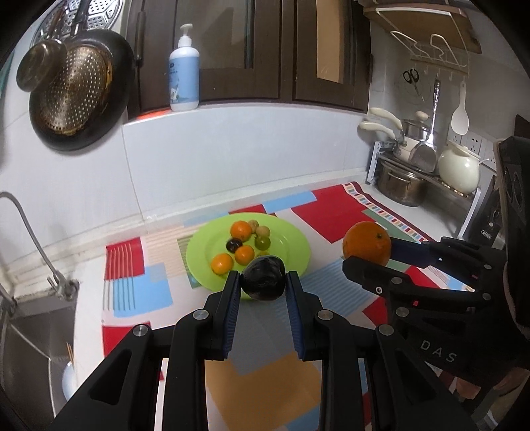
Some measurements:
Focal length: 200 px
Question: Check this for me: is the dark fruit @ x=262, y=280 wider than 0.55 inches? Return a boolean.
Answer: True

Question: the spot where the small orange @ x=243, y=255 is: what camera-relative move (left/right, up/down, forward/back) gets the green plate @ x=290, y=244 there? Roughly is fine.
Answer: 3 inches left, 0 inches down, 2 inches back

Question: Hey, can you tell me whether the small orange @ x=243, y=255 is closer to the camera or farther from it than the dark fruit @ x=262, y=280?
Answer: Farther

